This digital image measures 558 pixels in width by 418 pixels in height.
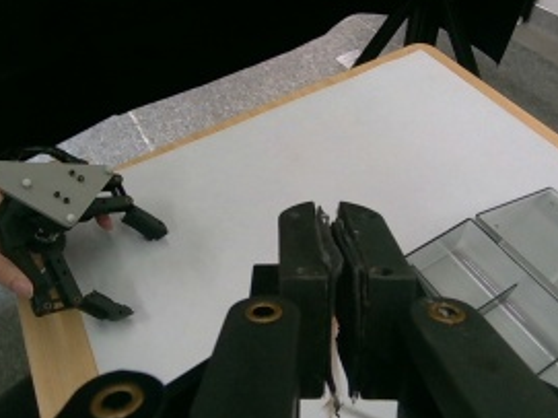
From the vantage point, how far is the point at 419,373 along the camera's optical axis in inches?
2.70

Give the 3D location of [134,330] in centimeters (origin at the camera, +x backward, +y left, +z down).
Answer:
(-38.4, 12.3, 10.4)

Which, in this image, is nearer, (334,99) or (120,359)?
(120,359)

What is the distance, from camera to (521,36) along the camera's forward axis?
5.735 ft

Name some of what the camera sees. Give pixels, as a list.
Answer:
- stick (332, 388)

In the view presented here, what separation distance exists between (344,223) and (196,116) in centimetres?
154.0

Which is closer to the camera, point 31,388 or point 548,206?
point 548,206

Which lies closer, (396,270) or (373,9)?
(396,270)

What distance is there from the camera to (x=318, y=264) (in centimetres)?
8.0

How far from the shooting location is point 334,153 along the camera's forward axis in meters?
0.496

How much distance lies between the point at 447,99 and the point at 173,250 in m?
0.367

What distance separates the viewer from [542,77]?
1593mm

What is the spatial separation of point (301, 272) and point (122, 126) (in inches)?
63.53

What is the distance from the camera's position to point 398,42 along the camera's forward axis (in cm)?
181.0

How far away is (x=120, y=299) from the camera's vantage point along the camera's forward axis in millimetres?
404

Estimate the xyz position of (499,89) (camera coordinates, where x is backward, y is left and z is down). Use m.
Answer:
(-1.561, -0.779, -0.422)

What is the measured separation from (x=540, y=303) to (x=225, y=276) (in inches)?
10.34

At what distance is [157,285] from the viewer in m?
0.410
